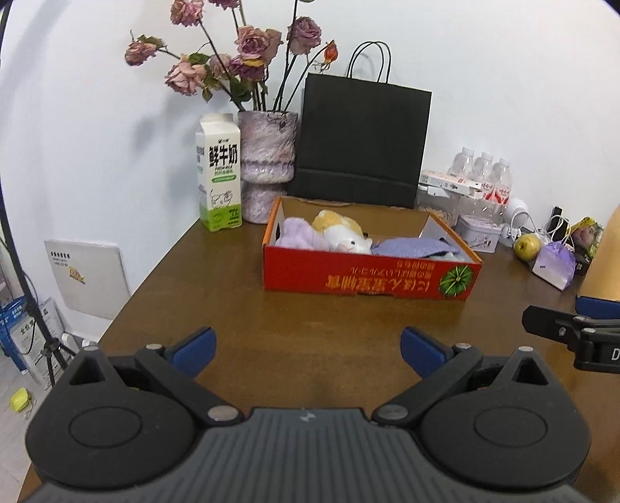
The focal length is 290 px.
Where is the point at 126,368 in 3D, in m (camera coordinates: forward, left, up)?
(0.079, 0.062, -0.038)

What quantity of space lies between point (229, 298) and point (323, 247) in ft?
0.481

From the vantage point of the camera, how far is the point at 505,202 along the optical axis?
2.015 ft

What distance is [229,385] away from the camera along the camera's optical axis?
0.255m

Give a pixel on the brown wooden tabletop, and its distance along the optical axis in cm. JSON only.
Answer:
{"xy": [233, 310], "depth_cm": 35.7}

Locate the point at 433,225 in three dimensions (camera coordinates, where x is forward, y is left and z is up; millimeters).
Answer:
(551, -255, 67)

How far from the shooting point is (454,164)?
0.630m

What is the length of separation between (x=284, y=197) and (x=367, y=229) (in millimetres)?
184

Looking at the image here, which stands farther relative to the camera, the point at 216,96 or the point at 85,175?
the point at 85,175

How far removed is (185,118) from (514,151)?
857 millimetres

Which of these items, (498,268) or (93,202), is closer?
(498,268)

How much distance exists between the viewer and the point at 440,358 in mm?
98

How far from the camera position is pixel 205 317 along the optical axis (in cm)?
33.8

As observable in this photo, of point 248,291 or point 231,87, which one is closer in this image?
point 248,291

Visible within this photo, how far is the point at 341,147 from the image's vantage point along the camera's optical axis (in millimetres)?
533

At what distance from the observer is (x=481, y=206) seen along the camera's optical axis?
62.7 centimetres

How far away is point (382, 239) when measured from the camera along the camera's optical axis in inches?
23.23

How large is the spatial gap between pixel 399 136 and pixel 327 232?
0.263m
